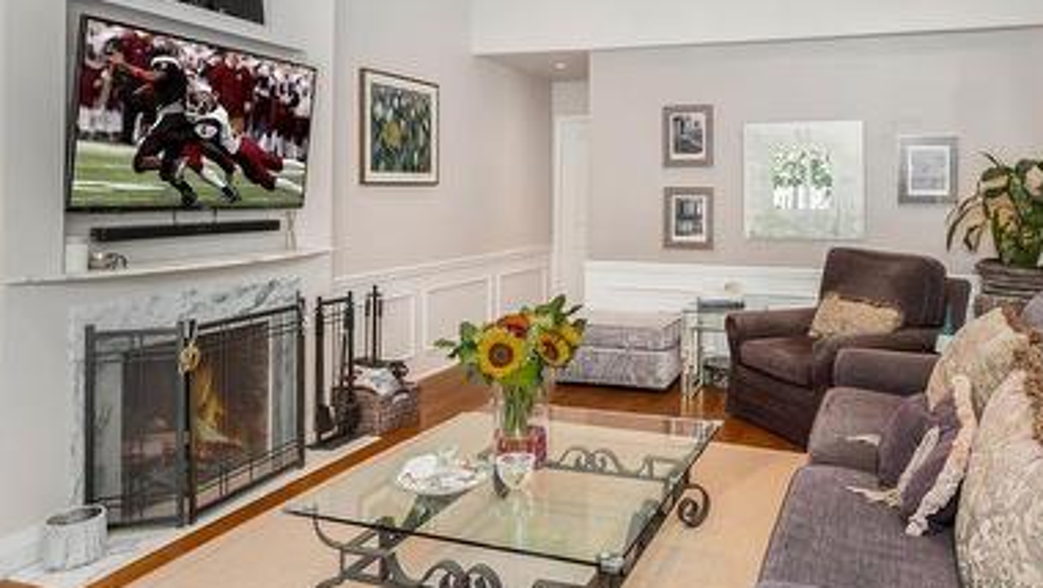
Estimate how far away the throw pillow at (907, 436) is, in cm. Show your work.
Endpoints: (924, 397), (877, 479)
Physical size ≈ 27.6 cm
Size in the image = √((924 - 877)² + (479 - 397)²) = 95 px
Focal length ≈ 760 px
Depth = focal length · physical size / size in the image = 760 · 27.6 / 95 = 220.8 cm
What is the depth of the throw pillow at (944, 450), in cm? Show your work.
Endpoints: (968, 380), (912, 536)
Physical size ≈ 41.4 cm
Size in the image = √((968 - 912)² + (536 - 380)²) = 166 px
Depth = focal length · physical size / size in the image = 760 · 41.4 / 166 = 189.5 cm
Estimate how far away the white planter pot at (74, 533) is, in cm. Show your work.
Endpoints: (41, 537), (108, 537)
Physical size ≈ 22.9 cm
Size in the image = 108 - 41 = 67 px
Depth = focal length · physical size / size in the image = 760 · 22.9 / 67 = 259.8 cm
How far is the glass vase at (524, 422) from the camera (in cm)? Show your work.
Endpoints: (538, 390), (537, 466)
Physical size ≈ 25.1 cm
Size in the image = √((538 - 537)² + (466 - 390)²) = 76 px
Depth = focal length · physical size / size in the image = 760 · 25.1 / 76 = 251.0 cm
